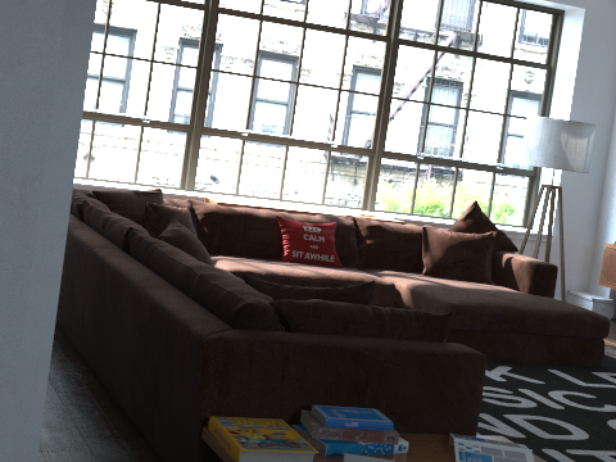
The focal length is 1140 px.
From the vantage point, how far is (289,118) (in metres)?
9.06

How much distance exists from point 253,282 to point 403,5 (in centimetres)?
548

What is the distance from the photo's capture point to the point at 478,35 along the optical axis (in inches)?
378

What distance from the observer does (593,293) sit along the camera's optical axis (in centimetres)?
984

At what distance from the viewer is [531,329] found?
6914 millimetres

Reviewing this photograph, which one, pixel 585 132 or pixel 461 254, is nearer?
pixel 461 254

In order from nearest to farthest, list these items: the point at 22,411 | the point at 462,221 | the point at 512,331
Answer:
the point at 22,411 < the point at 512,331 < the point at 462,221

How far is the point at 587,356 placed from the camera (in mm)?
7114

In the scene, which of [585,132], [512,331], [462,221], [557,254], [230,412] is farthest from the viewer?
[557,254]

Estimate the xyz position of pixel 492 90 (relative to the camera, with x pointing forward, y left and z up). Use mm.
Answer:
(9697, -1578, 1205)

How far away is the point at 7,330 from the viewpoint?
2673mm

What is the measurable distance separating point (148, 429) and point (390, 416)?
932mm

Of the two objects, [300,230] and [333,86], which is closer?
[300,230]

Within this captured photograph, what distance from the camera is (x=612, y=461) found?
4.95 metres

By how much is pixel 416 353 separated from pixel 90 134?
17.0ft

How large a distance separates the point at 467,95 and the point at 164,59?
2.65 metres

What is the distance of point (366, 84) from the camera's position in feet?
30.4

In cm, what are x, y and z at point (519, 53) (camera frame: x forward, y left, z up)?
(978, -183, 154)

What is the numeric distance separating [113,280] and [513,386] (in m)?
2.48

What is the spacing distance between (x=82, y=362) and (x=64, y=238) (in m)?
2.20

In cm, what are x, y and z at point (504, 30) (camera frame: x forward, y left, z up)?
(970, -169, 173)

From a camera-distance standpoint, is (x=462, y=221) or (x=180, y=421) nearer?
(x=180, y=421)

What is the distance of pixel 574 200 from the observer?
974 centimetres
